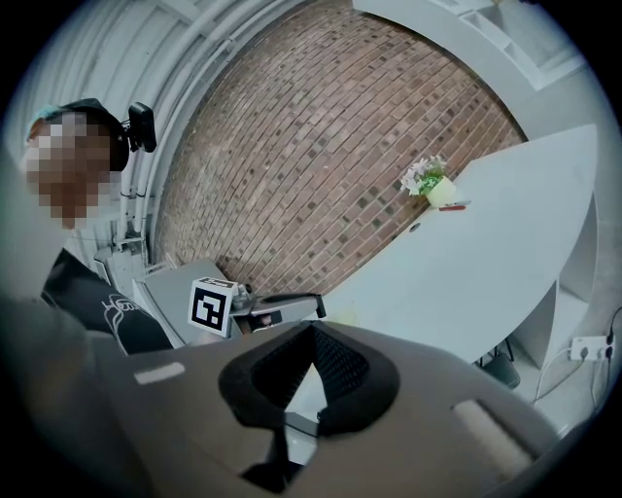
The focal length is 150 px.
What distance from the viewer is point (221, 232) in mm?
944

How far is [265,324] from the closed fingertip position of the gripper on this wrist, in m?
0.123

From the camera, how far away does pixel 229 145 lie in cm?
75.5

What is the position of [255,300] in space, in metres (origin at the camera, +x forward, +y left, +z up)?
(0.229, 0.095, -0.088)

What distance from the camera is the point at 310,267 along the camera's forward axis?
0.817 m

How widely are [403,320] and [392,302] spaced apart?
7.9 centimetres

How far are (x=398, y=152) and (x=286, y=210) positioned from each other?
627 millimetres

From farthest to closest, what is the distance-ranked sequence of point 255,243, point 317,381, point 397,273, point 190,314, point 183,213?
1. point 183,213
2. point 255,243
3. point 397,273
4. point 317,381
5. point 190,314

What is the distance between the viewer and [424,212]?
0.552 m

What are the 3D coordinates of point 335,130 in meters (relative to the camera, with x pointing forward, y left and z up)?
(0.594, -0.115, 0.562)

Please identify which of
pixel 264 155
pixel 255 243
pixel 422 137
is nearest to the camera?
pixel 422 137

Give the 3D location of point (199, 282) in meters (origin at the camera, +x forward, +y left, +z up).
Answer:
(0.167, 0.151, -0.047)

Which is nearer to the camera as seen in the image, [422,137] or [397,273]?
[397,273]

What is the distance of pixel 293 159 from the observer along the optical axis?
684 mm

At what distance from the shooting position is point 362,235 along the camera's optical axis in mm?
694

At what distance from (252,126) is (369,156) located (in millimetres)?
691

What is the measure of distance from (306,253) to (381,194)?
48.2 cm

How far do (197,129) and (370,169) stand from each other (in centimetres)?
131.2

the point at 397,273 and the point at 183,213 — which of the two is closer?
the point at 397,273

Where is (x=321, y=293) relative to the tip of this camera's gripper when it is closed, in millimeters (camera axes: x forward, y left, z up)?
(734, -62, -215)

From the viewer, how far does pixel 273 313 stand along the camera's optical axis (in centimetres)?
19.4

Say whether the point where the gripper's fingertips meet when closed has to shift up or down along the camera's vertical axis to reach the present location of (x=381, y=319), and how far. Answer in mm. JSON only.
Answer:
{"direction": "down", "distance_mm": 122}

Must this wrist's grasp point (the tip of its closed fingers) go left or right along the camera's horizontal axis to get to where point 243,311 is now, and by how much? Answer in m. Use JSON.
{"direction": "left", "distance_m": 0.088}

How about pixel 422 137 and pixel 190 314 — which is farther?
pixel 422 137

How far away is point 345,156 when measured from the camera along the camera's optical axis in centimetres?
61.7

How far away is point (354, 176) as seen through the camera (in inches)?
24.91

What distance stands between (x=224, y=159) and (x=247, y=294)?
984mm
